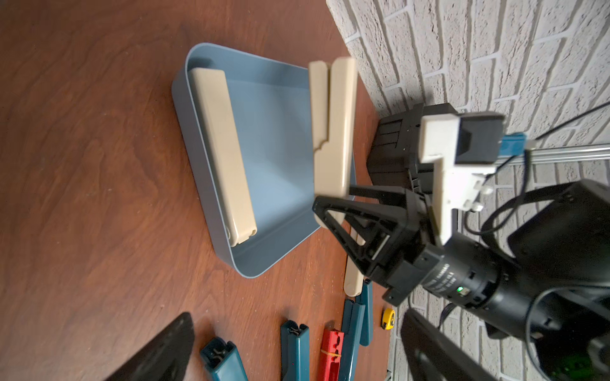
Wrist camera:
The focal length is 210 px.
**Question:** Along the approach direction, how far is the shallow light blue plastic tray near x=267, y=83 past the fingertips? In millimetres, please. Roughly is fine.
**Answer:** The shallow light blue plastic tray is 234 mm ahead.

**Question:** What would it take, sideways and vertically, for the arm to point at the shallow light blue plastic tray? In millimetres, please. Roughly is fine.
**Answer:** Move 41 mm left and 84 mm up.

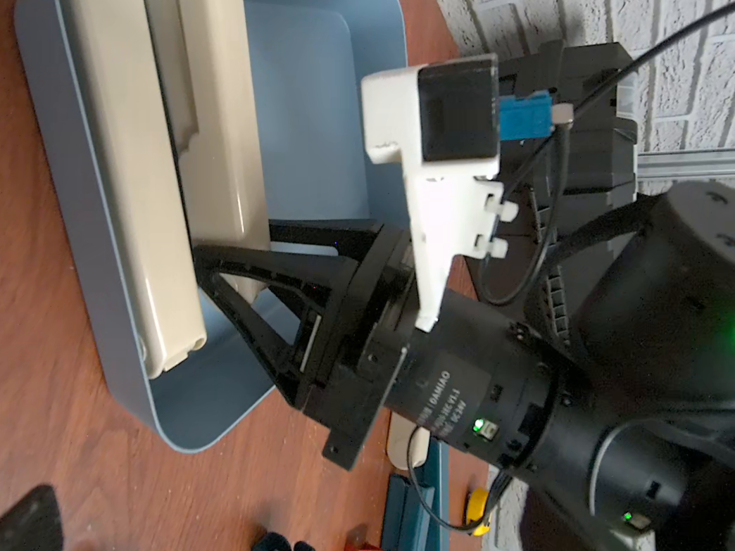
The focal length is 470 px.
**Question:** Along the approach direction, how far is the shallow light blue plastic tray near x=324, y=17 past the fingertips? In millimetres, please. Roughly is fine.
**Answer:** The shallow light blue plastic tray is 302 mm ahead.

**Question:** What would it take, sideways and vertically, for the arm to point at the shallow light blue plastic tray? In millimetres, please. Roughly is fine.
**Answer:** Move 18 mm right and 60 mm up.

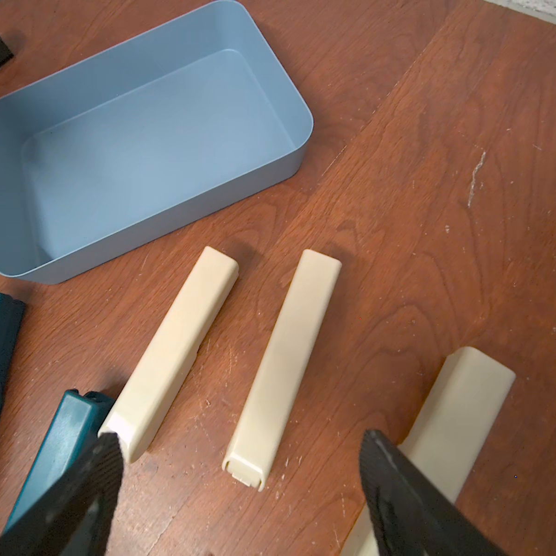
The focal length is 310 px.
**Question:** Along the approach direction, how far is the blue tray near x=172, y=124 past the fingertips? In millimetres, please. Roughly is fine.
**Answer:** The blue tray is 272 mm ahead.

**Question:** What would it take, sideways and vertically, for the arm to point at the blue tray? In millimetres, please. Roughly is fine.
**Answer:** Move 76 mm left and 75 mm up.

